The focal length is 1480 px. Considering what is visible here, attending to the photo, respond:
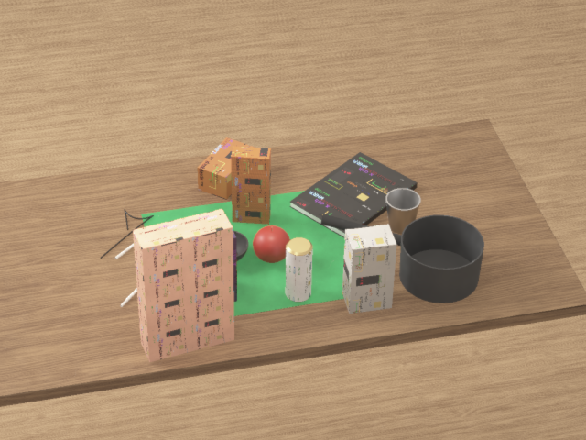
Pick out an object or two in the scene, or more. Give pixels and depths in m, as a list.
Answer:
- cup (402,208): 3.196 m
- can (298,269): 2.942 m

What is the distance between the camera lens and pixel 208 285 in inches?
110.17

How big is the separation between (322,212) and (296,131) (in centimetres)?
153.1

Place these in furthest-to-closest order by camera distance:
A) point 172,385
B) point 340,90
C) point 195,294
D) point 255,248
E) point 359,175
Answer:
point 340,90, point 172,385, point 359,175, point 255,248, point 195,294

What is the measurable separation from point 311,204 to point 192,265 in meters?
0.53

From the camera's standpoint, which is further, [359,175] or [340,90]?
[340,90]

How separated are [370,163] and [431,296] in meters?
0.45

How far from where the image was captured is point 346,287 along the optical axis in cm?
297.3

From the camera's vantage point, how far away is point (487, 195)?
10.754 feet

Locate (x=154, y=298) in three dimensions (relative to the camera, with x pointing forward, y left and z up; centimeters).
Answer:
(276.6, 26.0, -14.7)

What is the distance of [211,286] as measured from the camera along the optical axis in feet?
9.20

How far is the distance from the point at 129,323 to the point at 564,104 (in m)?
2.32

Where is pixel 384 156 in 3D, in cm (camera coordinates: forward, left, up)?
(338.2, -20.9, 14.6)

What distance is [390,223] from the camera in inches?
124.71

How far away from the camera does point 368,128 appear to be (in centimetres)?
472.5

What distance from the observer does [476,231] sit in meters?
3.04

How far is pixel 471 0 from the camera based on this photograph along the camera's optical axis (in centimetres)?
533.1

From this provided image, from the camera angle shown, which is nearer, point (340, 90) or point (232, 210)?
point (232, 210)
